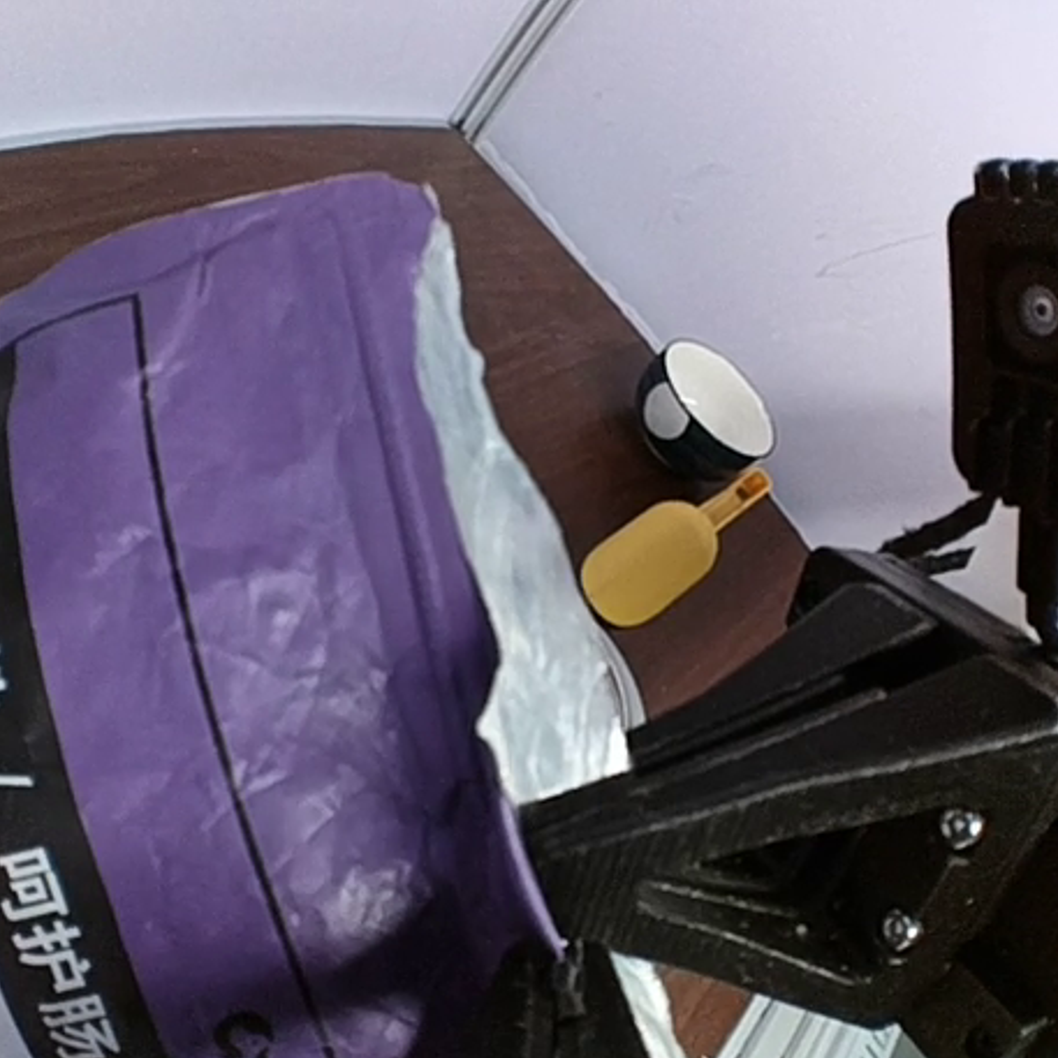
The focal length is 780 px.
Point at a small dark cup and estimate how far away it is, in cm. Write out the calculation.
Position in the image: (704, 422)
Opposite edges: (651, 366), (749, 464)
Size in pixels = sqrt((749 - 651)**2 + (464 - 366)**2) = 139 px
Actual size ~ 10.1 cm
Depth = focal length * actual size / size in pixels = 780 * 10.1 / 139 = 56.7 cm
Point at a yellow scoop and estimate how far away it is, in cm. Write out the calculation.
Position in the image: (658, 556)
Opposite edges: (653, 506), (705, 575)
Size in pixels = sqrt((705 - 653)**2 + (575 - 506)**2) = 86 px
Actual size ~ 5.6 cm
Depth = focal length * actual size / size in pixels = 780 * 5.6 / 86 = 50.8 cm
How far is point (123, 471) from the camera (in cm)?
8.4
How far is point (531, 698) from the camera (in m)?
0.093
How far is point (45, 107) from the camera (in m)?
0.400
